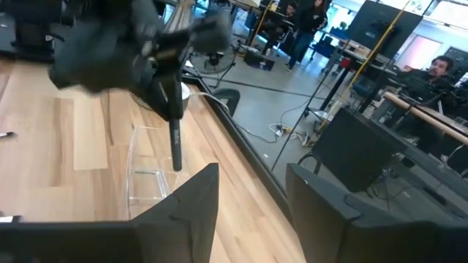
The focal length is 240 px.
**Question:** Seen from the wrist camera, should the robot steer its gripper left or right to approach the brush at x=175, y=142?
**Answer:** Left.

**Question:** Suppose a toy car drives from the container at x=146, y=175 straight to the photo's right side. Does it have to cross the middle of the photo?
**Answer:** Yes.

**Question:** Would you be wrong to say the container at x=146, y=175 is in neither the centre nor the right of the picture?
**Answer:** No.

